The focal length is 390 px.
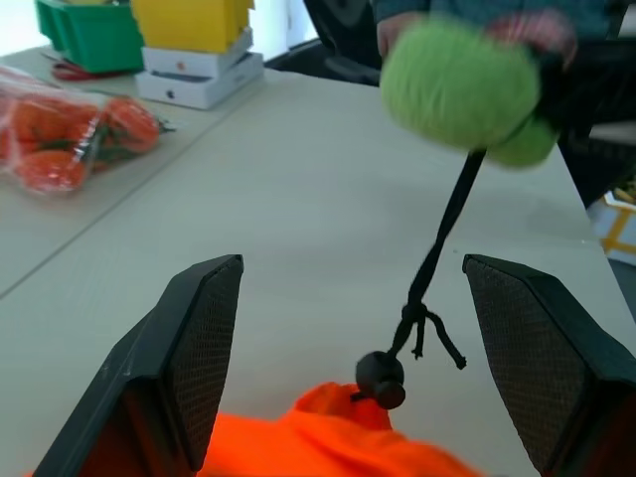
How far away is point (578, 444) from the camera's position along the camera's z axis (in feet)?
0.203

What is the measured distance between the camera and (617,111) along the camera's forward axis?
124 mm

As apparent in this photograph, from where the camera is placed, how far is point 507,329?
82 mm

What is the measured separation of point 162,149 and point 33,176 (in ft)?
0.419

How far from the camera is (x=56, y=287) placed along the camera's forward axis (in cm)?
24.9

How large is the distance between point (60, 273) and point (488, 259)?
0.881 ft

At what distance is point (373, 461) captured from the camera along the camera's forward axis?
14.5 cm

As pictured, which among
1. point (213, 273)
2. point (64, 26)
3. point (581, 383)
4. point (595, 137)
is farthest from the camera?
point (64, 26)

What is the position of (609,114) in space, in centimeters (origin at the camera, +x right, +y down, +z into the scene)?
(9.5, -4.1, 12.4)

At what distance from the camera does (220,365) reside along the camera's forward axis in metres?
0.082

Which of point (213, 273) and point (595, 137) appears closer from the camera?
point (213, 273)

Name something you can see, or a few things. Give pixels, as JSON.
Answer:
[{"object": "cord knot", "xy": [413, 312]}]

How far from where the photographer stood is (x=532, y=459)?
72 millimetres

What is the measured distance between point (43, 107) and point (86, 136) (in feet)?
0.129

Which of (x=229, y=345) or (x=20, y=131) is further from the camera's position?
(x=20, y=131)

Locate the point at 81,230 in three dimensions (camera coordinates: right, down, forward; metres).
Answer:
(-0.179, -0.007, 0.295)

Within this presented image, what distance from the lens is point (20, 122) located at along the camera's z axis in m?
0.303

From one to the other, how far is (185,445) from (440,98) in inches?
3.89
